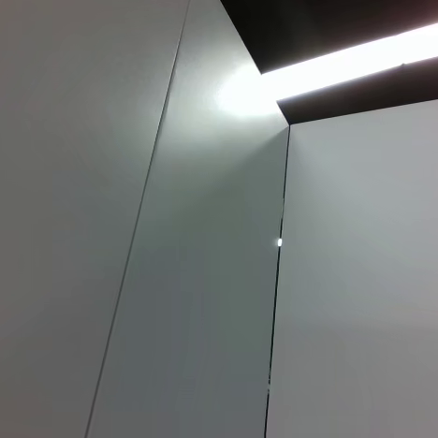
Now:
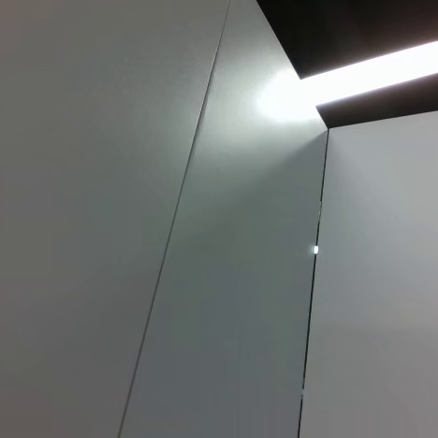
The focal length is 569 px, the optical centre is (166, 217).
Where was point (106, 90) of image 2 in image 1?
[64, 88]
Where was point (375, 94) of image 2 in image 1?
[332, 89]
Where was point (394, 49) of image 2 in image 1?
[349, 44]
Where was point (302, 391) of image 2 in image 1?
[268, 387]
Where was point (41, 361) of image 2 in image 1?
[0, 376]
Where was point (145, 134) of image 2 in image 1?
[106, 133]
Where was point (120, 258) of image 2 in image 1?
[82, 263]
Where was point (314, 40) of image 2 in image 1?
[272, 36]
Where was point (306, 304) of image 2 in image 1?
[271, 301]
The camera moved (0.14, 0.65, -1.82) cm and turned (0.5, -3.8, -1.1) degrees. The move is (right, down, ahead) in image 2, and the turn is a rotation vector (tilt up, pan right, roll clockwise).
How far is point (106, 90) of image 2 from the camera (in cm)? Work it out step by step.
In image 1: (64, 88)
Lens distortion: small
With the camera's turn undone = (64, 88) rotated by (-0.5, 3.8, 1.1) degrees = (105, 93)
Shift in y = 93 - 90 = 3 px, too small to triangulate
Depth ≈ 58.0 cm
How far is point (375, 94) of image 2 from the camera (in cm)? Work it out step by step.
In image 1: (332, 89)
Lens distortion: small
With the camera's turn undone = (332, 89) rotated by (-0.5, 3.8, 1.1) degrees = (376, 95)
Shift in x = 376 - 375 = 1 px, too small to triangulate
Depth ≈ 327.7 cm
